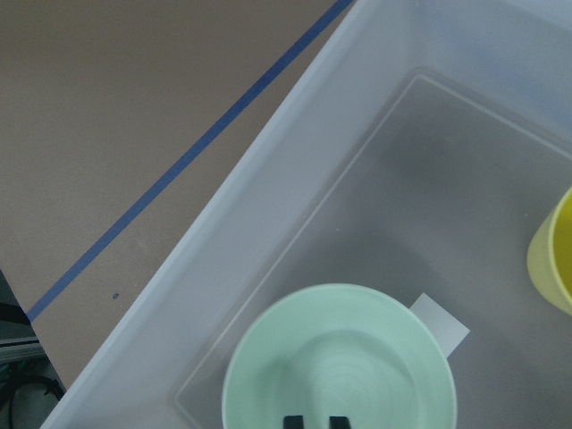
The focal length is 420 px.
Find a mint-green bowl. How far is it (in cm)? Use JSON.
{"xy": [334, 349], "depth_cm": 23.8}
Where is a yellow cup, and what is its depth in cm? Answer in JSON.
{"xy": [549, 259], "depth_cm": 18.3}
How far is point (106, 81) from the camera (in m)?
0.368
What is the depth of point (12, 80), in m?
0.403
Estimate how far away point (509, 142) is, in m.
0.263
